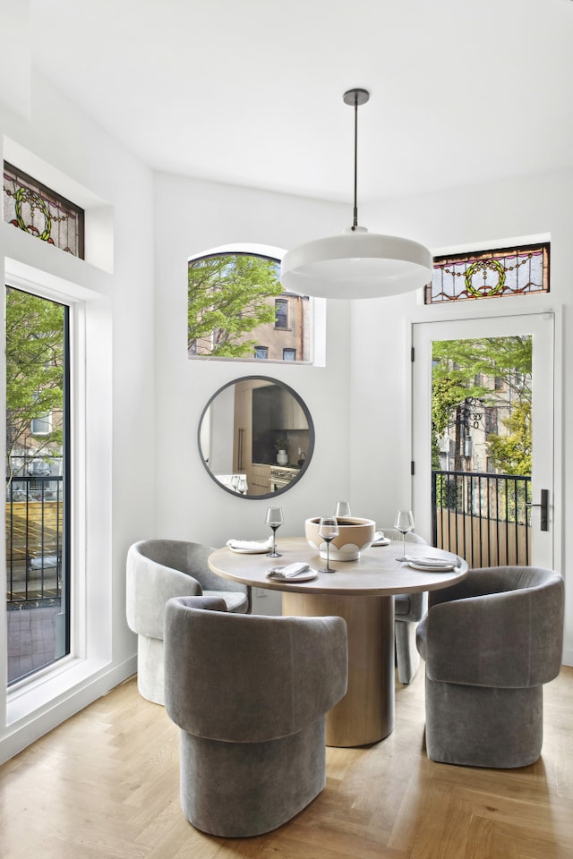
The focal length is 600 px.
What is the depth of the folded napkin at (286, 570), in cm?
256.6
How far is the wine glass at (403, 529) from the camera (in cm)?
285.4
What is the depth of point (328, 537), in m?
2.637
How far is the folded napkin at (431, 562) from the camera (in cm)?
276.6
